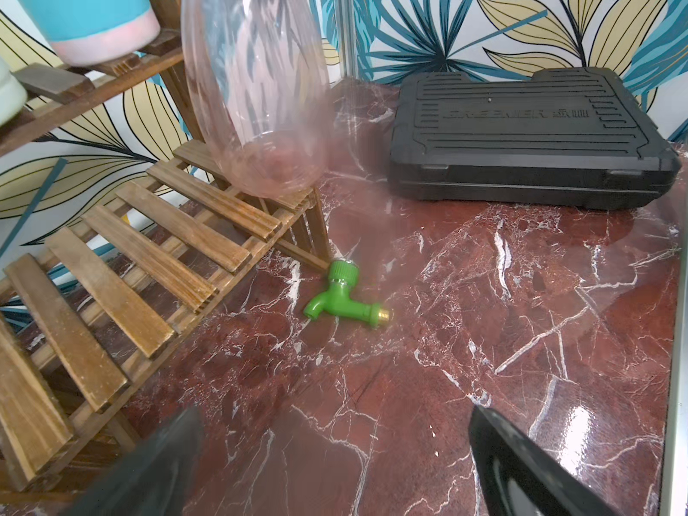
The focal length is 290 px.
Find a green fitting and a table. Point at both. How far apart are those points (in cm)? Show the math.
Green fitting: at (341, 299), depth ≈ 36.7 cm
Table: at (458, 357), depth ≈ 33.1 cm
Gap in the image plane ≈ 14.5 cm
Depth gap = 36.7 − 33.1 = 3.6 cm
Total distance = √(gap in the image plane² + depth gap²) = √(14.5² + 3.6²) = 14.9 cm
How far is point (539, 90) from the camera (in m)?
0.492
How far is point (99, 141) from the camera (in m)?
0.446
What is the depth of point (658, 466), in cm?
25.7
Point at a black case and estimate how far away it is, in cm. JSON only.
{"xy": [524, 133], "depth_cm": 42.9}
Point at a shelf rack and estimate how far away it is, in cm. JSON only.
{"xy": [109, 290], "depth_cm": 25.3}
